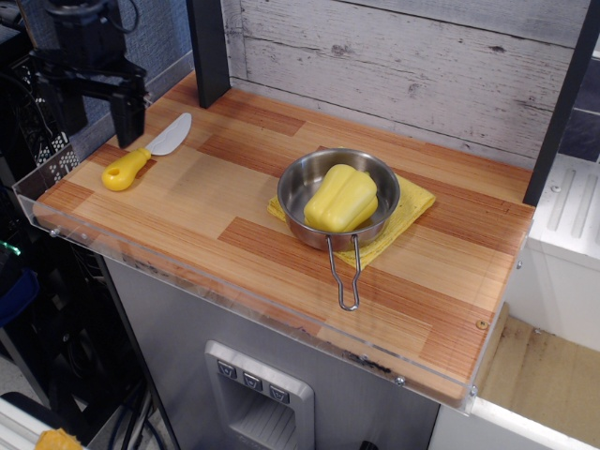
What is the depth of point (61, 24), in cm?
41.8
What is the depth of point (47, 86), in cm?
45.7
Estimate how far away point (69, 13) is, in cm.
40.3
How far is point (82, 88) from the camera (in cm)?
45.8
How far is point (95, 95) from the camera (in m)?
0.457
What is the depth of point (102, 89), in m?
0.451
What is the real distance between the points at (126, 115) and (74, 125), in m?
0.070
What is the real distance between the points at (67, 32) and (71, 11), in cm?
2.0
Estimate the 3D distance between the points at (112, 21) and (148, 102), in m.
0.067
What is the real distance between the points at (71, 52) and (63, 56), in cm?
1.1
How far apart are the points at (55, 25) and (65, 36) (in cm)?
0.9
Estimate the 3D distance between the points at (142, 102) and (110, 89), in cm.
3.1
